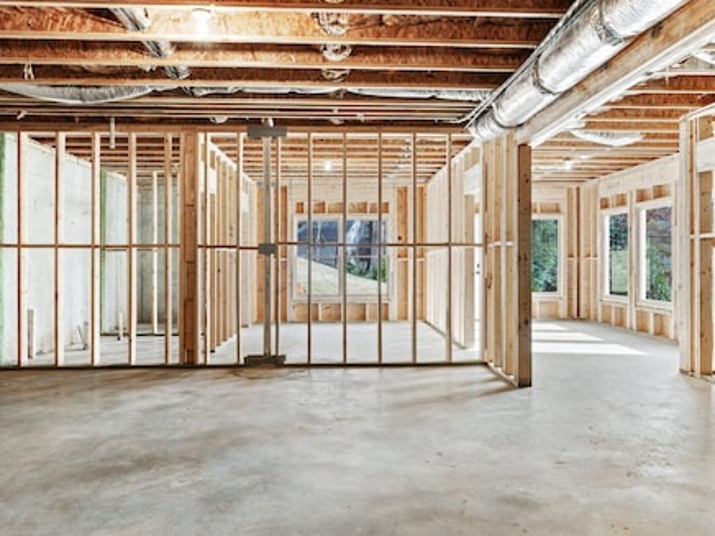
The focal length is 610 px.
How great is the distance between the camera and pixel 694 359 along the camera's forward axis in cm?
640

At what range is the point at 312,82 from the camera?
18.1ft

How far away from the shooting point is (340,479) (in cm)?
326

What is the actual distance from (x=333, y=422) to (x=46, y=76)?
398cm

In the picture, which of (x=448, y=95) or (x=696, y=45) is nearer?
(x=696, y=45)

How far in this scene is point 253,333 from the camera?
10431 millimetres

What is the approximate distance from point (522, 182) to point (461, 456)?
3236mm

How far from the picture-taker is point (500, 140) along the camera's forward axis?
666 centimetres

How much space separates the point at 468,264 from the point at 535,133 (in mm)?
2790

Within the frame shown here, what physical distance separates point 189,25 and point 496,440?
3554mm

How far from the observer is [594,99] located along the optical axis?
451 centimetres

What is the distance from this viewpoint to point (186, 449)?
12.6 ft

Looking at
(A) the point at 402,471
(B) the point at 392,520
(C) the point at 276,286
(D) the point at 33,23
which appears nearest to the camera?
(B) the point at 392,520

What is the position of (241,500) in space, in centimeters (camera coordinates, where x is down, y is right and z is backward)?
(115, -57, -297)

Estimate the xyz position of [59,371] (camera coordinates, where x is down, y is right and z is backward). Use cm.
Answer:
(118, -337, -689)

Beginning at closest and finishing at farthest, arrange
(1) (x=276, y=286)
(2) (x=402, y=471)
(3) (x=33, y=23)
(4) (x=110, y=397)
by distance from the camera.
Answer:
(2) (x=402, y=471) < (3) (x=33, y=23) < (4) (x=110, y=397) < (1) (x=276, y=286)

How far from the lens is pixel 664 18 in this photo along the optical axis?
3497 millimetres

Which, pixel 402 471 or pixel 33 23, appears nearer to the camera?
pixel 402 471

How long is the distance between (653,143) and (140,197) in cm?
892

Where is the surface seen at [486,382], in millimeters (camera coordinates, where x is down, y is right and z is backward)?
(1162, 1300, -6086)

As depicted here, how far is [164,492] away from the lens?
309cm

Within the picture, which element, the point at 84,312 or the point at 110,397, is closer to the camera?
the point at 110,397

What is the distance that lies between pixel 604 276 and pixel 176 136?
28.4ft
